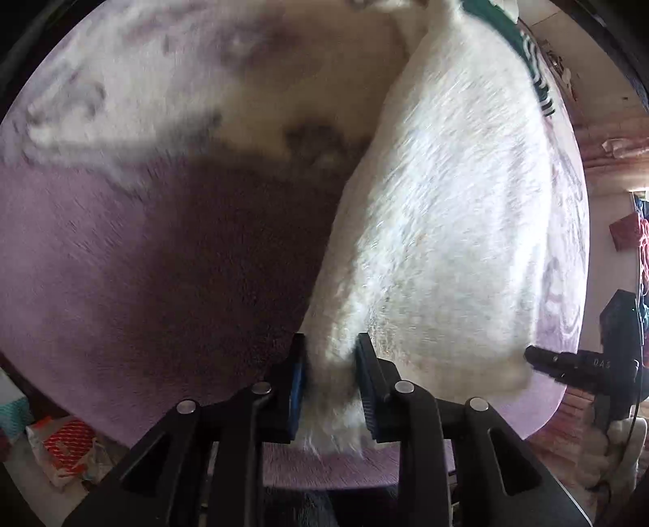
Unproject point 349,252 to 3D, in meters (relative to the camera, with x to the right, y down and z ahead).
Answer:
(0.010, -0.010, 0.111)

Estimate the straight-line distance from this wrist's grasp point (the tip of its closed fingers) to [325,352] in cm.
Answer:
2.0

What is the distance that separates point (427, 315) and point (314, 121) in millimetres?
145

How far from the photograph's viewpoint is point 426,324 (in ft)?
0.48

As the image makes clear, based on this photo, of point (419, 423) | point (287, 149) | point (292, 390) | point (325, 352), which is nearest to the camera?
point (419, 423)

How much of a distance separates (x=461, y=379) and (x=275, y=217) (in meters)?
0.17

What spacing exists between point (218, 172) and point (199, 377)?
12.4 centimetres

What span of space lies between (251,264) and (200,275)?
31 mm

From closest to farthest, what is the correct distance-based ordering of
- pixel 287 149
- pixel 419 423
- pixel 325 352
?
1. pixel 419 423
2. pixel 325 352
3. pixel 287 149

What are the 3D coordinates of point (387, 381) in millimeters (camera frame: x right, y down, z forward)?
(22, 39, 84)

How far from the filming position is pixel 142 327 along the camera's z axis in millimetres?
118

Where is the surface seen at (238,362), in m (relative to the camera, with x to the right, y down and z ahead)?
(-0.052, 0.051, 0.136)

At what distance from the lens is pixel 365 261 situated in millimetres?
111

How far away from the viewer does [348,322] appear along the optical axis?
4.35 inches

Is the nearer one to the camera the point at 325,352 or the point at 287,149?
the point at 325,352

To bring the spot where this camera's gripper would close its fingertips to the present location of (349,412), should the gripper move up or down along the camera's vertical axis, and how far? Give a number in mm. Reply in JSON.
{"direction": "down", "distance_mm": 35}

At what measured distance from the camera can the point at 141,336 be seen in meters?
0.12

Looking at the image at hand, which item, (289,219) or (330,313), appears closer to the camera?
(330,313)

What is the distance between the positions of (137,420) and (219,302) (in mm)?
112

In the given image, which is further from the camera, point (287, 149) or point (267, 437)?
point (287, 149)

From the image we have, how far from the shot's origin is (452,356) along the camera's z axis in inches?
5.95

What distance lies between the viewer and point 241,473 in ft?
0.15

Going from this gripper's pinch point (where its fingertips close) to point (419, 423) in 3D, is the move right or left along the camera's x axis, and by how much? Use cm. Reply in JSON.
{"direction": "right", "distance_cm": 2.7}

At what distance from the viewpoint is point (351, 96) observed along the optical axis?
0.474 ft

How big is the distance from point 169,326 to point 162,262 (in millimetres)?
37

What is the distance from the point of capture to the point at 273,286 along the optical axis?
14.2 centimetres

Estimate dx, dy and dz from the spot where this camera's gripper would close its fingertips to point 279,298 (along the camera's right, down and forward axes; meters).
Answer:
(-0.027, -0.022, 0.012)
